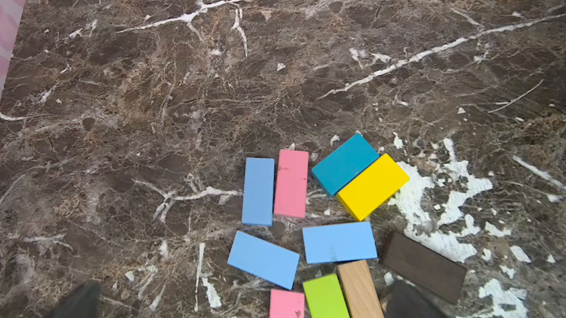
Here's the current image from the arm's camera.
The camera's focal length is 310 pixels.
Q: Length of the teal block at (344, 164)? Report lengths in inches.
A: 2.4 inches
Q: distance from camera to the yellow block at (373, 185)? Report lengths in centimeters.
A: 28.3 centimeters
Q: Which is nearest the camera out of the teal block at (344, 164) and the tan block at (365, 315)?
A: the tan block
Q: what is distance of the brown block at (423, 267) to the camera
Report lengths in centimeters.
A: 25.4 centimeters
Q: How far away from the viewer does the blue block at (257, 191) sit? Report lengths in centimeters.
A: 29.7 centimeters
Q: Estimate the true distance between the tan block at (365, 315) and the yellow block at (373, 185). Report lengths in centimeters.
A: 10.1 centimeters
